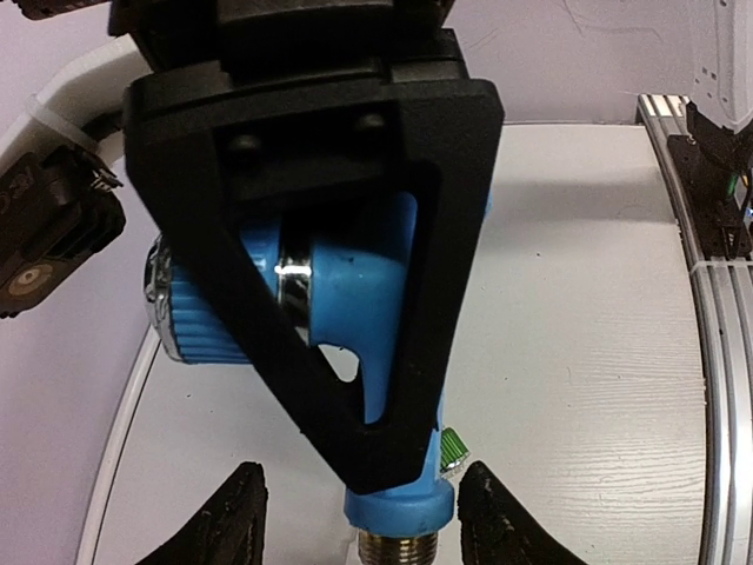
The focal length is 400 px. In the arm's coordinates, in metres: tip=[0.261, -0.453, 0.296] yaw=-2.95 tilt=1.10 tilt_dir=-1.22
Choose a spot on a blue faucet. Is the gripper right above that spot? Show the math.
Blue faucet: at (344, 288)
Going straight down, the gripper lands at: (367, 478)
Gap right in the picture: about 0.010 m (as if seen from straight overhead; perspective puts the point's pixel left of the landing spot)
Gap up in the picture: about 0.028 m
Picture right, in the arm's axes = (cos(yaw), sin(yaw)) = (cos(-2.95), sin(-2.95)) = (-0.982, -0.190)
Picture up, in the arm's axes = (-sin(yaw), cos(yaw)) = (0.190, -0.982)
Move = gap right * picture right + gap up * picture up = 0.010 * (-0.982, -0.190) + 0.028 * (0.190, -0.982) = (-0.005, -0.029) m
New position = tip + move = (0.261, -0.453) + (-0.005, -0.029) = (0.256, -0.482) m
Length of the move = sqrt((-0.005)^2 + (-0.029)^2) = 0.029 m
Lined up (within 0.02 m)? 0.029 >= 0.02, so no
